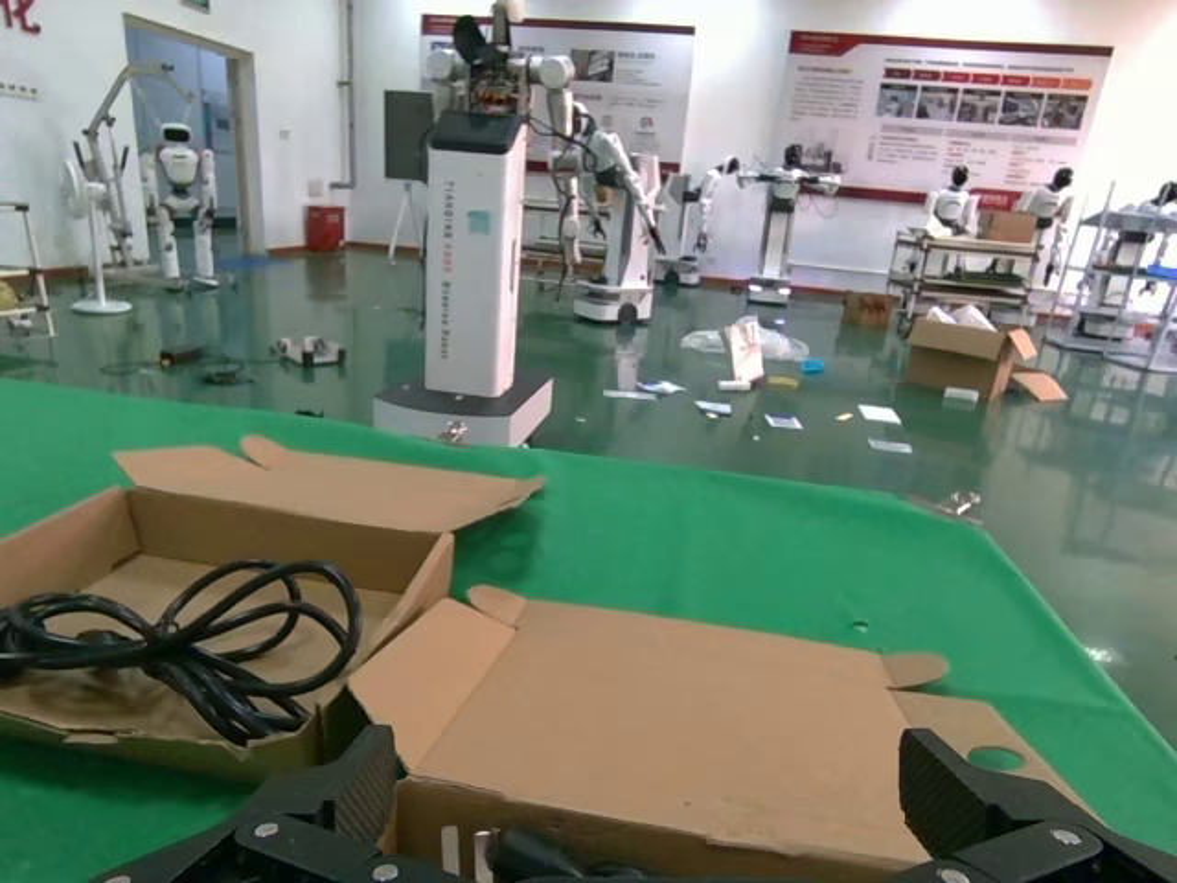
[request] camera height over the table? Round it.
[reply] It's 11 inches up.
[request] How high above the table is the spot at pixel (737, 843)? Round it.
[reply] Its height is 2 inches.
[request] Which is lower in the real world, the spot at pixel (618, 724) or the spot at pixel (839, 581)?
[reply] The spot at pixel (839, 581) is lower.
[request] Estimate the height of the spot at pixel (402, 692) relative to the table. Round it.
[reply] It's 2 inches up.
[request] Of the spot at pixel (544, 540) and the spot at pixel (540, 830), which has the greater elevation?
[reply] It's the spot at pixel (540, 830).
